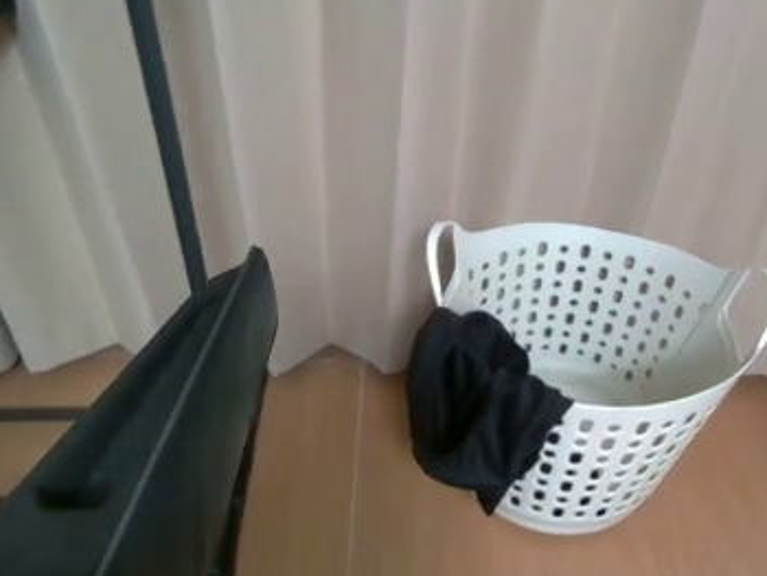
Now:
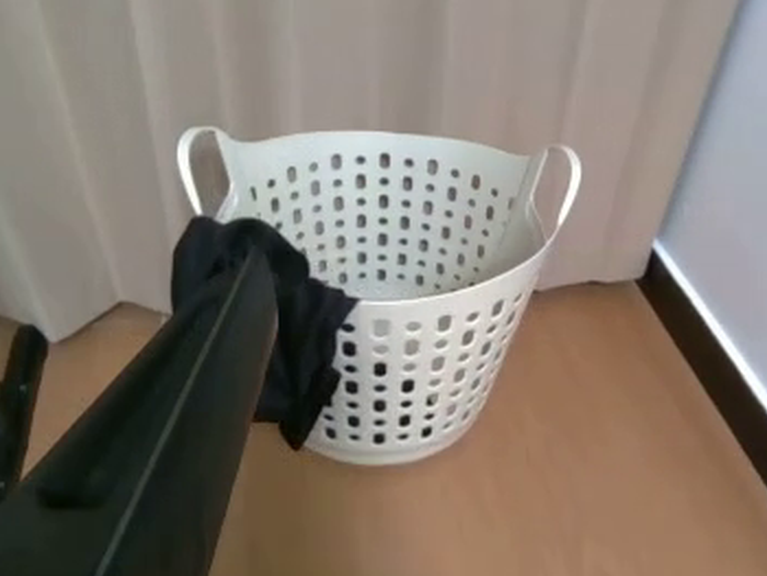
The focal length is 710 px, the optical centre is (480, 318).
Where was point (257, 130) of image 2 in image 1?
[479, 218]
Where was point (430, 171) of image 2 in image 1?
[626, 266]
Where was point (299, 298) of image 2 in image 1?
[523, 394]
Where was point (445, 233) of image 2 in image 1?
[631, 321]
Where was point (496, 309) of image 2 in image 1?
[688, 419]
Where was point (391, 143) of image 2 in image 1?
[595, 237]
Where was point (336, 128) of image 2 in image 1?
[548, 219]
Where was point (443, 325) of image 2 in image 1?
[641, 429]
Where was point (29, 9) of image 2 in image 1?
[313, 109]
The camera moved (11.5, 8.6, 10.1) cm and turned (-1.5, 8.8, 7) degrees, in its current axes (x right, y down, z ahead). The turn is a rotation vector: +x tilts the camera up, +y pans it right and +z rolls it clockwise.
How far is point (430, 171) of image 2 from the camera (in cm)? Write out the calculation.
Same point in image 1: (626, 266)
Lens distortion: small
Without the rotation = (626, 266) rotated by (1.5, -8.8, -7) degrees = (507, 238)
Shift in x = 507 - 430 = 77 px
Pixels from centre = 507 - 480 = 27 px
Depth = (focal length × move right - pixels from centre × move ahead) / shift = (710 × 11.5 - 27 × 10.1) / 77 = (8165 - 272.7) / 77 = 7892.3 / 77 = 102.5 cm
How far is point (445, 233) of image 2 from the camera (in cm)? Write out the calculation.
Same point in image 1: (631, 321)
Lens distortion: small
Without the rotation = (631, 321) rotated by (1.5, -8.8, -7) degrees = (518, 291)
Shift in x = 518 - 445 = 73 px
Pixels from centre = 518 - 480 = 38 px
Depth = (focal length × move right - pixels from centre × move ahead) / shift = (710 × 11.5 - 38 × 10.1) / 73 = (8165 - 383.8) / 73 = 7781.2 / 73 = 106.6 cm
